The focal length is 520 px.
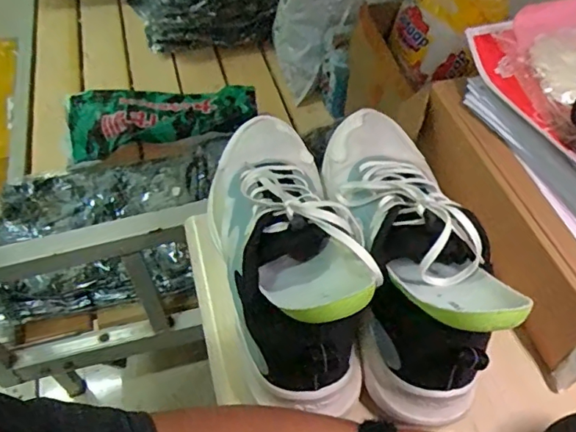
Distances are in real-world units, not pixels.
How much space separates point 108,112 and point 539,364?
33.84 inches

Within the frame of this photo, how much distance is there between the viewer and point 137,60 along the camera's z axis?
1.202 m

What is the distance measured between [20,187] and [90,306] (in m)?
0.279

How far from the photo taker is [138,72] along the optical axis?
121.6 centimetres

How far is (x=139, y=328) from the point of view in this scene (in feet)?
2.529

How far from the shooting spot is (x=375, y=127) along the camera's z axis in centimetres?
47.2

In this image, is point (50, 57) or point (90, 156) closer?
point (90, 156)

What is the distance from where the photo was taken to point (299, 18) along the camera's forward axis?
106.0 centimetres

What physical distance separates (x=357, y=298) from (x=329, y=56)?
32.52 inches

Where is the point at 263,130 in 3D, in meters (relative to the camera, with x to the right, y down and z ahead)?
(-0.023, -0.079, 0.481)

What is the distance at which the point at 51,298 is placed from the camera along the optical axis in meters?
0.762

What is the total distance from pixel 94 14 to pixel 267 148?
1082 mm

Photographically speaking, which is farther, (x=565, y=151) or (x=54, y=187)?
(x=54, y=187)

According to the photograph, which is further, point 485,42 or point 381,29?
point 381,29

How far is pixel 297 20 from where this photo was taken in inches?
42.10

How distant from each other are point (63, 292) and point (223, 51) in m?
0.704

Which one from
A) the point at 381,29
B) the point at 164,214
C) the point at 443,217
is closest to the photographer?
the point at 443,217

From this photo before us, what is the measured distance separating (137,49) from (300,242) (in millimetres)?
1028

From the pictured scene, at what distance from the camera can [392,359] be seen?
34.8 centimetres

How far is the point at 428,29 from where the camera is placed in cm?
73.5

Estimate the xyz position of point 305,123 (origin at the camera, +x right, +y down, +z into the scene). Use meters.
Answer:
(0.037, -0.199, 1.110)

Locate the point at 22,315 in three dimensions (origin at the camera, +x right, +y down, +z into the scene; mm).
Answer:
(-386, 145, 754)

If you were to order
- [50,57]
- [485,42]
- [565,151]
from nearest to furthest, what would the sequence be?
[565,151]
[485,42]
[50,57]
